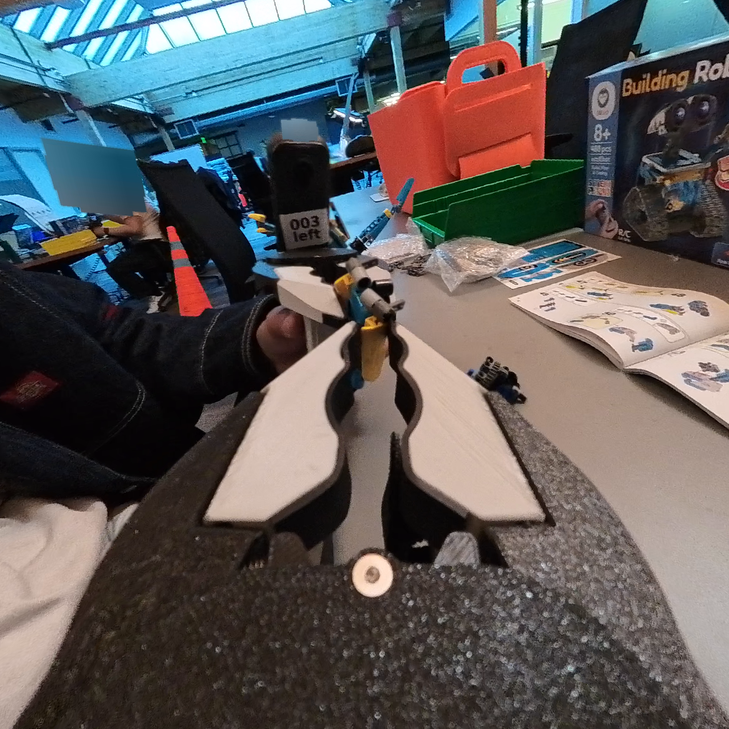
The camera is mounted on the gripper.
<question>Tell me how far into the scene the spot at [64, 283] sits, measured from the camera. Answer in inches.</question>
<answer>14.4</answer>
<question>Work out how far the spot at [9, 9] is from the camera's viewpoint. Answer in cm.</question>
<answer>339.9</answer>
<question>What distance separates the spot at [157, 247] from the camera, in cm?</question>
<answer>297.1</answer>
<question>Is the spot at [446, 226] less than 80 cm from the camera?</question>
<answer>Yes</answer>
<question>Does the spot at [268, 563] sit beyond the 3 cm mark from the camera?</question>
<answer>Yes</answer>
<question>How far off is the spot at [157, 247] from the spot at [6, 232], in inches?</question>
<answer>94.8</answer>
